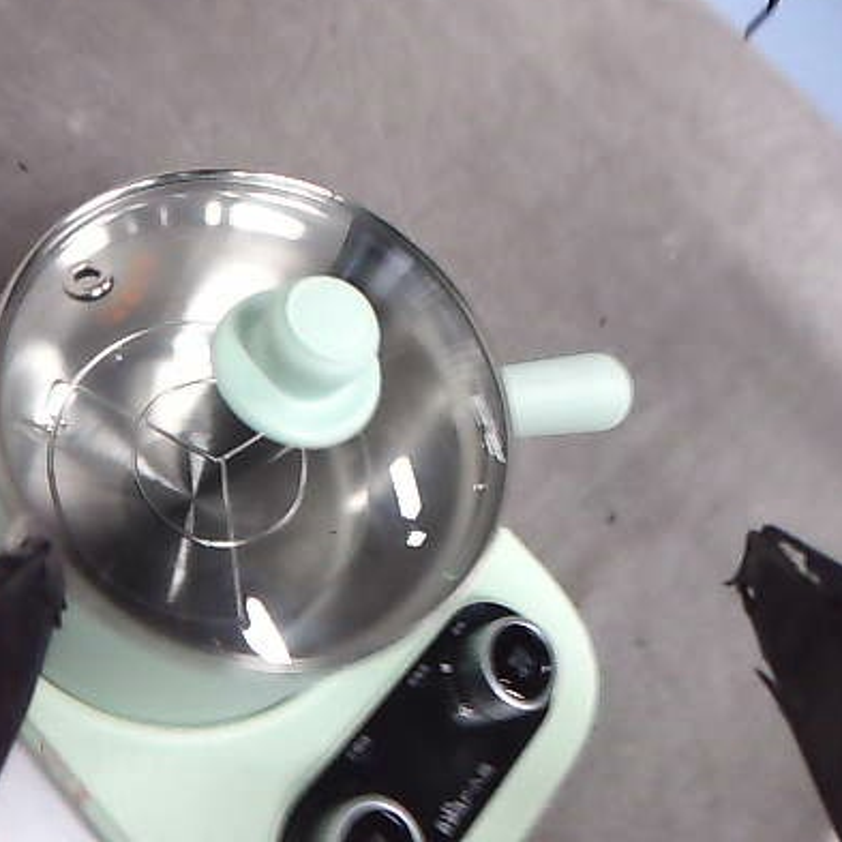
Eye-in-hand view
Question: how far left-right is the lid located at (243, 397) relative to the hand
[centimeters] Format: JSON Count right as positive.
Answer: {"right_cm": -4.4}

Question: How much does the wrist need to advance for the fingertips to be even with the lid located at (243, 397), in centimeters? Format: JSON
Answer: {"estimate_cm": 13.0}

